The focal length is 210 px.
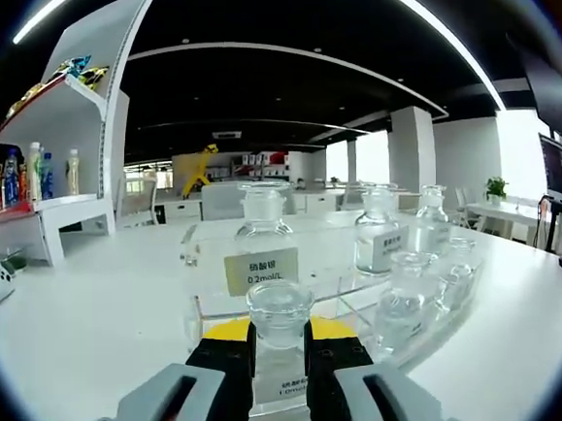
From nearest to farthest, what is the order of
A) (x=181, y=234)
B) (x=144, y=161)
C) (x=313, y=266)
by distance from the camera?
(x=313, y=266) → (x=181, y=234) → (x=144, y=161)

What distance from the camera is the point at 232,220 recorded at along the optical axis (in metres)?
0.848

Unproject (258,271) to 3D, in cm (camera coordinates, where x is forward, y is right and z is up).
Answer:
(13.3, -1.5, -4.1)

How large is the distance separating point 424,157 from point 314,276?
4.539 metres

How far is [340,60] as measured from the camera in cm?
230.5

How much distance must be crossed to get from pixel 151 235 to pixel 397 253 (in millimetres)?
723

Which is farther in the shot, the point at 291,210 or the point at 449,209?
the point at 449,209

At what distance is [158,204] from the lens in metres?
1.973

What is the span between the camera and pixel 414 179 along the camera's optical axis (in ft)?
11.505

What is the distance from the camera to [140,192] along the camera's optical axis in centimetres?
144.4

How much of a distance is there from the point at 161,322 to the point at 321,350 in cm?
22.0

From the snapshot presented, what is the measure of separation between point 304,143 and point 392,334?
588.7 cm

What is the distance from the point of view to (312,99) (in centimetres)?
381.1

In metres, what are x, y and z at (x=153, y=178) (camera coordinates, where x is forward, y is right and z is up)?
(1.564, -1.134, 0.293)

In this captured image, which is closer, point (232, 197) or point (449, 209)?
point (232, 197)

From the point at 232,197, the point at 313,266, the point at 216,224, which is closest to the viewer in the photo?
the point at 313,266

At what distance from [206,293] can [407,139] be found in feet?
15.372

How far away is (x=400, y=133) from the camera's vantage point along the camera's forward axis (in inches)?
147.66

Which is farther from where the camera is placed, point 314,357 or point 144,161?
point 144,161

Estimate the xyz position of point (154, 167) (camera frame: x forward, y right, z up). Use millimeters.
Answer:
(4838, -3503, 1238)

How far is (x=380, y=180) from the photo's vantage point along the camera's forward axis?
4600mm

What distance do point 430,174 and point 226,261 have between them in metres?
4.702

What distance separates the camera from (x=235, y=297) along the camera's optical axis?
0.422ft
